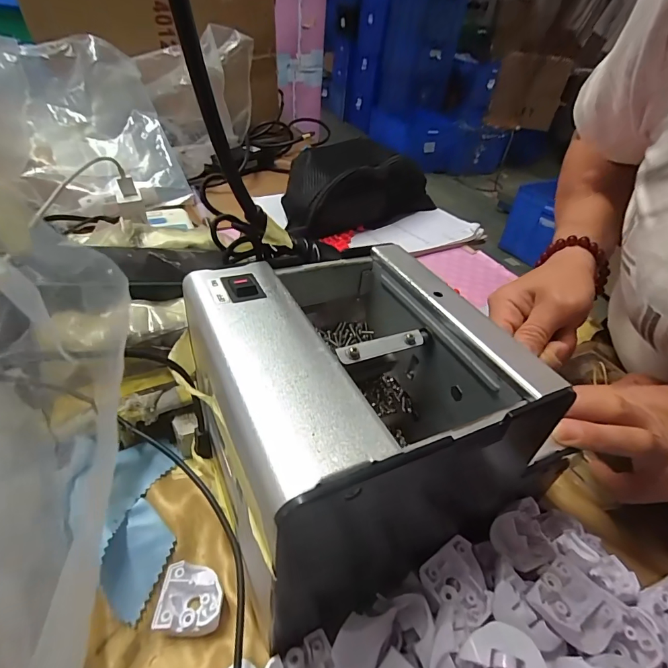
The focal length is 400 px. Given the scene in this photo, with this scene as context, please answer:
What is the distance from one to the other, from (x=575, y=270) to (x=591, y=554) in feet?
0.623

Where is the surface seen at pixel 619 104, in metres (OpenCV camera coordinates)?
(0.238, -0.192, 0.334)

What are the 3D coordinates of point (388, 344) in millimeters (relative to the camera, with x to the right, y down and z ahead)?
(25, 5, 184)

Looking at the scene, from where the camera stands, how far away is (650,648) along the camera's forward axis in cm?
17.2

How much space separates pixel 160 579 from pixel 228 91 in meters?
0.734

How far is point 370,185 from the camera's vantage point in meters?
0.561

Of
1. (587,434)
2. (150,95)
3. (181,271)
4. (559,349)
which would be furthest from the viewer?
(150,95)

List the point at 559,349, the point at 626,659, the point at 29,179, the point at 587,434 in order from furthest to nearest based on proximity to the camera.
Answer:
the point at 29,179 → the point at 559,349 → the point at 587,434 → the point at 626,659

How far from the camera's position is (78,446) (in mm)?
238

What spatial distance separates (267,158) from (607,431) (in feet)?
2.406

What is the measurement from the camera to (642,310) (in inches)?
9.81

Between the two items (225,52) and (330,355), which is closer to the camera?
(330,355)

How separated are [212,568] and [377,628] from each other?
9.9 cm

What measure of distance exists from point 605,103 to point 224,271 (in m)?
0.356

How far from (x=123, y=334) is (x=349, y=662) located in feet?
0.690

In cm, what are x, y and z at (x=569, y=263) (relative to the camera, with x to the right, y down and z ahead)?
(18.0, -5.4, 30.5)

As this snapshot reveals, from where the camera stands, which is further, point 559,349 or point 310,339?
point 559,349

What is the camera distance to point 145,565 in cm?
21.2

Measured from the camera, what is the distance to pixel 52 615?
19.2cm

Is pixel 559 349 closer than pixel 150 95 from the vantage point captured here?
Yes

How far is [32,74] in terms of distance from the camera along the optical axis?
514 mm

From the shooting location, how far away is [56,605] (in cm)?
19.6

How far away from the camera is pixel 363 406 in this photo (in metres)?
0.133
